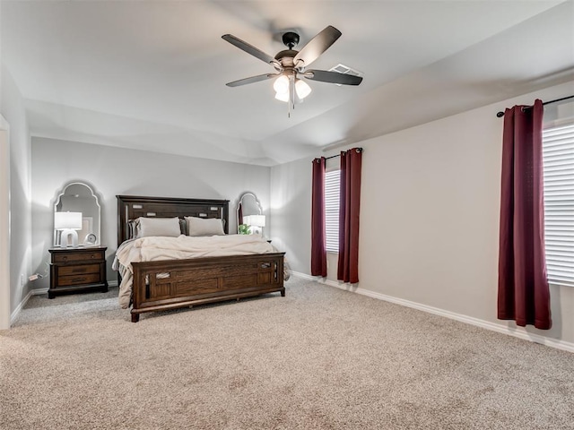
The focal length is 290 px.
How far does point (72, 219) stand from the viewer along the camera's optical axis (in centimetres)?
449

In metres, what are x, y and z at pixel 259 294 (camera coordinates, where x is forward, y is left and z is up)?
(4.19, 0.39, -1.14)

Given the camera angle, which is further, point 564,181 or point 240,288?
point 240,288

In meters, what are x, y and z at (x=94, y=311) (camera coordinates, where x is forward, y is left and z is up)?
(3.58, 2.37, -1.19)

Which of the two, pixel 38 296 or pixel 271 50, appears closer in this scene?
pixel 271 50

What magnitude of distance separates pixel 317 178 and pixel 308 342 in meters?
3.27

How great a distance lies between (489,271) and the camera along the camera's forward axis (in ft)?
10.3

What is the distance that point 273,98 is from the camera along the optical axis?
3.86 meters

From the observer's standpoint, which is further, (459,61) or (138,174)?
(138,174)

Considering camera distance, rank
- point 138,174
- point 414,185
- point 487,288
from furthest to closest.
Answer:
point 138,174
point 414,185
point 487,288

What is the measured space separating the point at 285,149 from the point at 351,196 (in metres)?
1.84

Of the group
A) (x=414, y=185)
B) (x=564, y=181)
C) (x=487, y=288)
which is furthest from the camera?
(x=414, y=185)

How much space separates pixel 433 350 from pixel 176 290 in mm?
2807

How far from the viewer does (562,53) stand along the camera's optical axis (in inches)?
95.2

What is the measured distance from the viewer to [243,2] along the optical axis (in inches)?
83.0

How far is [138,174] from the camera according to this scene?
5.31 meters

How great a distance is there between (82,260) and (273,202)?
381 centimetres

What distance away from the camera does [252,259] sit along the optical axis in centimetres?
412

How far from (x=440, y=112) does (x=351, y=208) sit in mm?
1823

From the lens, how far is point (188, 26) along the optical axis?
2375 mm

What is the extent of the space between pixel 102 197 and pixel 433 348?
5253mm

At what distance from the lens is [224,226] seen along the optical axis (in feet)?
20.1

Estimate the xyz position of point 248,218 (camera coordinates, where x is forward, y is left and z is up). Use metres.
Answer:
(6.17, 0.81, -0.07)
